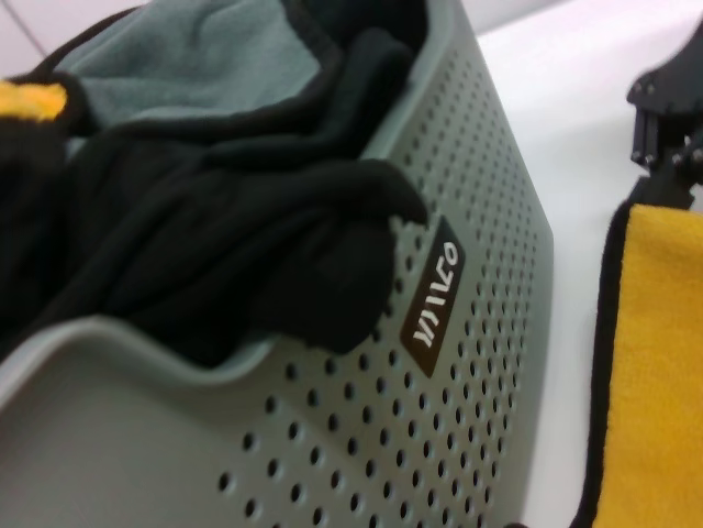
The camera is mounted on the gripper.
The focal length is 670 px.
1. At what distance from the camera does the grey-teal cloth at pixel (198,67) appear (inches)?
The depth is 11.4 inches.
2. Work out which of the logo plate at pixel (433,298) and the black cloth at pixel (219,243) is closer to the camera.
Pretty sure it's the black cloth.
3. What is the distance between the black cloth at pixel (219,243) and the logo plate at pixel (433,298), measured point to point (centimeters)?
Roughly 10.4 centimeters.
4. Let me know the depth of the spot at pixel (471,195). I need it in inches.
Approximately 10.0 inches.
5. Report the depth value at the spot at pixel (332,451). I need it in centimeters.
Close to 17.1 centimeters.
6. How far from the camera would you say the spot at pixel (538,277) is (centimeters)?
Maybe 31.7 centimeters.
